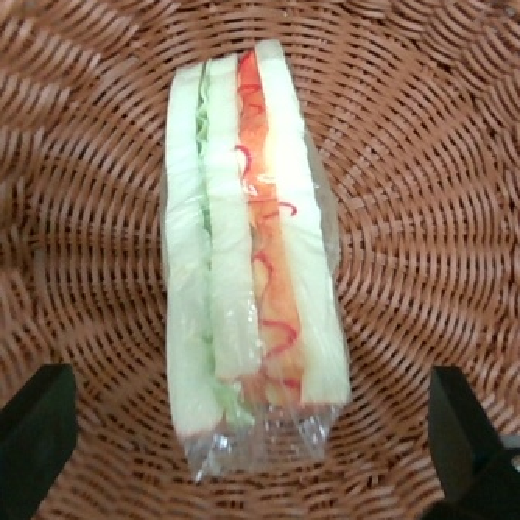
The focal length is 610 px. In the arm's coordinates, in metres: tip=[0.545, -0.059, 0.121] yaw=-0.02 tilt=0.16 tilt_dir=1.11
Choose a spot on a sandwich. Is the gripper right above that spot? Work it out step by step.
Sandwich: at (252, 268)
Spot straight below the gripper: (256, 376)
Offset right in the picture ≈ -0.001 m
Offset up in the picture ≈ 0.027 m
Picture right, in the arm's axes = (cos(yaw), sin(yaw)) = (cos(-0.02), sin(-0.02)) = (1.000, -0.020)
Picture up, in the arm's axes = (-sin(yaw), cos(yaw)) = (0.020, 1.000)
Move = offset right * picture right + offset up * picture up = -0.001 * (1.000, -0.020) + 0.027 * (0.020, 1.000) = (0.000, 0.027) m
Goal = tip + move = (0.545, -0.059) + (0.000, 0.027) = (0.545, -0.032) m
Distance to move = sqrt(0.000^2 + 0.027^2) = 0.027 m
Lined up (within 0.02 m)? 0.027 >= 0.02, so no
